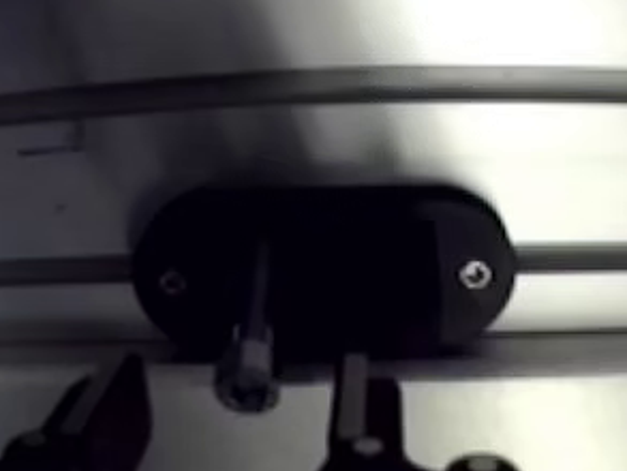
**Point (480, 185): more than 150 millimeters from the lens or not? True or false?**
True.

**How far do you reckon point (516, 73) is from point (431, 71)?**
Approximately 22 millimeters.

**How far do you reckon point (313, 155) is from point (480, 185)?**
Approximately 45 millimeters.

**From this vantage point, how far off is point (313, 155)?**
Approximately 215 millimeters.

